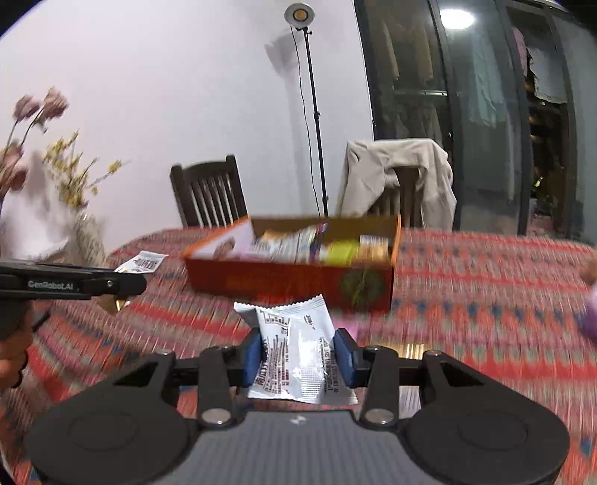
> Is the white snack packet seen at column 299, row 354 farther from the camera than the spot at column 419, row 162, or is it the other way around?
spot at column 419, row 162
> Seen from the camera, which is farther off, the spot at column 388, row 194 or the spot at column 284, row 260?
spot at column 388, row 194
> camera to the spot at column 387, row 83 distance pls
Give it in inches. Just the number.
61.2
> Need depth of the spot at column 357, row 111 from the camera. Give it in inches. Just the number.
63.7
